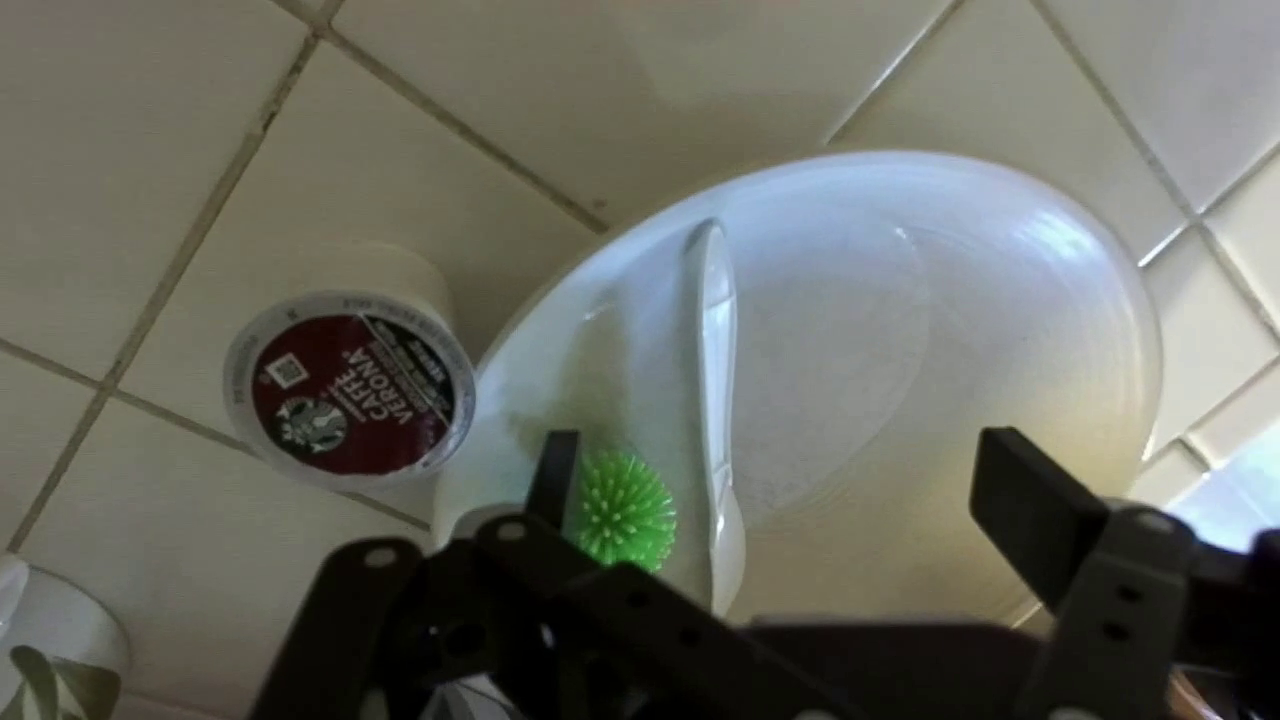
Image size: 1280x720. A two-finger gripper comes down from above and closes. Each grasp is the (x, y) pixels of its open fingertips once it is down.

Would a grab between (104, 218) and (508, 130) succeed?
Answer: No

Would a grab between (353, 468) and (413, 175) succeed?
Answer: Yes

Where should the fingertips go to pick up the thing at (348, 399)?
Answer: [[194, 373], [550, 293]]

